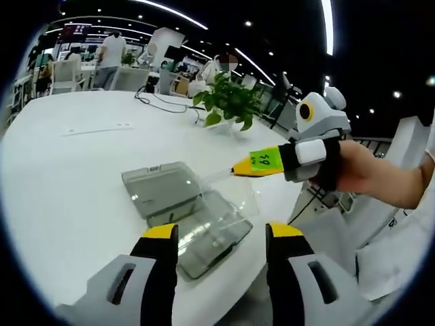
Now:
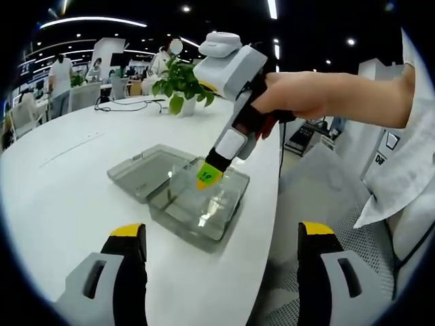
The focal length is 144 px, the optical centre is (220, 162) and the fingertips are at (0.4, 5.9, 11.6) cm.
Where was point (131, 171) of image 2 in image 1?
[144, 180]
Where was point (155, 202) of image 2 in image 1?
[155, 222]
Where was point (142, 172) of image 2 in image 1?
[154, 185]
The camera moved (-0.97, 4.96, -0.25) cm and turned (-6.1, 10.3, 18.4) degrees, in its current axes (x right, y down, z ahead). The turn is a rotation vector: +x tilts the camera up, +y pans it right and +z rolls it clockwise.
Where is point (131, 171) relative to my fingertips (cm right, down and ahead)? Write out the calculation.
Same point in image 1: (144, 180)
Lens distortion: too large to triangulate
Depth by eye: about 23.7 cm
Right of the camera: about -17.1 cm
Down from the camera: about 1.8 cm
From the fingertips = (right, down, depth) - fingertips = (-17.1, 1.8, 23.7) - (0.4, 5.9, 11.6) = (-17.5, -4.1, 12.1) cm
Would the fingertips close on that exact spot? no
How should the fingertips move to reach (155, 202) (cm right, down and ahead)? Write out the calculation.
Same point in image 1: (155, 222)
Lens distortion: too large to triangulate
Depth by eye: about 19.6 cm
Right of the camera: about -9.8 cm
Down from the camera: about 6.1 cm
From the fingertips = (right, down, depth) - fingertips = (-9.8, 6.1, 19.6) - (0.4, 5.9, 11.6) = (-10.2, 0.2, 8.0) cm
Would the fingertips close on that exact spot? no
